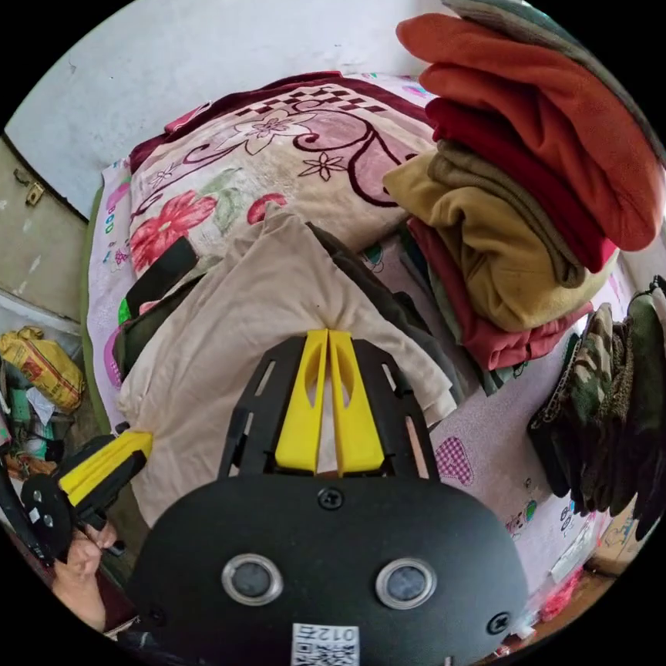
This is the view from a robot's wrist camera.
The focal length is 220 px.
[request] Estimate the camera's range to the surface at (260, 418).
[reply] 6.9 cm.
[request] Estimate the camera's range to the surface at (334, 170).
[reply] 42.0 cm.
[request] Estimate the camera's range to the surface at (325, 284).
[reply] 18.4 cm.
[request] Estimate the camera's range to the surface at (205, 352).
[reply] 17.1 cm.
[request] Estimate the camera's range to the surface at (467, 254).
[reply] 26.0 cm.
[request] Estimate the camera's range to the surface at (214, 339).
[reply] 17.3 cm.
